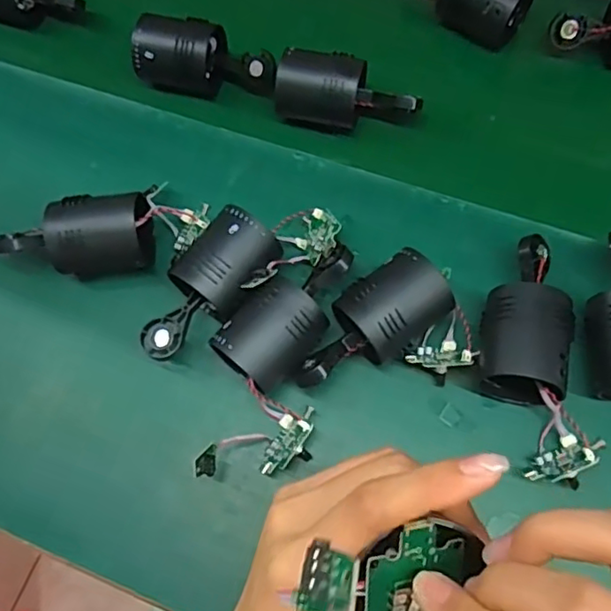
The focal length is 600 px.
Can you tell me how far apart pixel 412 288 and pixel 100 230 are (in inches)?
8.65

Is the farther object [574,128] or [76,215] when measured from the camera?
[574,128]

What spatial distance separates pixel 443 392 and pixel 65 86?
413 millimetres

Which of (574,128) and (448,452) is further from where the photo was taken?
(574,128)

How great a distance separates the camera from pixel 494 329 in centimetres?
39.3

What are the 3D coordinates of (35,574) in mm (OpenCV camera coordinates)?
(-498, 496, 1103)

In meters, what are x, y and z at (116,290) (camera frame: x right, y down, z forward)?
(-0.145, -0.012, 0.459)

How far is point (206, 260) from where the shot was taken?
16.07 inches

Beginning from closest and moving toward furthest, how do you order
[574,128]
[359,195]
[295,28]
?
[359,195] < [574,128] < [295,28]

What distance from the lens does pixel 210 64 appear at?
532 mm

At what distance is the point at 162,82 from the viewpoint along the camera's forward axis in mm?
516

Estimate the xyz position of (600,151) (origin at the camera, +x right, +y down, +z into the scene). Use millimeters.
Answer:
(269, -140, 544)

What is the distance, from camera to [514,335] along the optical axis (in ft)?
1.244

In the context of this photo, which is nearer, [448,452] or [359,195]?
[448,452]

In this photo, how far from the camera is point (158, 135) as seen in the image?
511 millimetres

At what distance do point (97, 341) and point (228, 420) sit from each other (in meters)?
0.117

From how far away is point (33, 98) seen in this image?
535 millimetres

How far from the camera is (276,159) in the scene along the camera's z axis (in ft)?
1.634

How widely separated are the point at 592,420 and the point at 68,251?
0.389 metres

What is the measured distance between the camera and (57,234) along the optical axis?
41.7cm

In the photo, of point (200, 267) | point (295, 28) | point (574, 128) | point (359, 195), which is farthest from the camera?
point (295, 28)

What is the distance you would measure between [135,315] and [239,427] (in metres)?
0.117

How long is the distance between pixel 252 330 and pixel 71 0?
38.7cm
